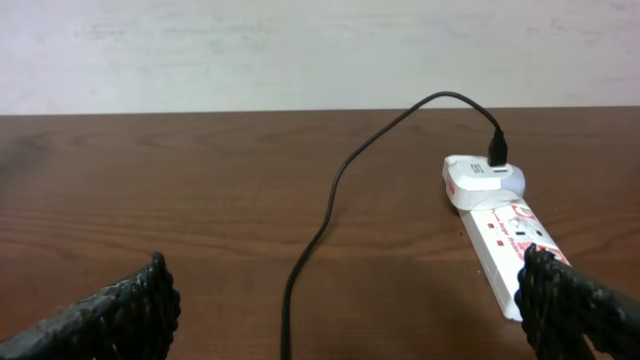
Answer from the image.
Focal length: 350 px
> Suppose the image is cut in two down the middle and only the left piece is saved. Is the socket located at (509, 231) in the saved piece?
no
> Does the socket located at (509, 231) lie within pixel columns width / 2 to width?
yes
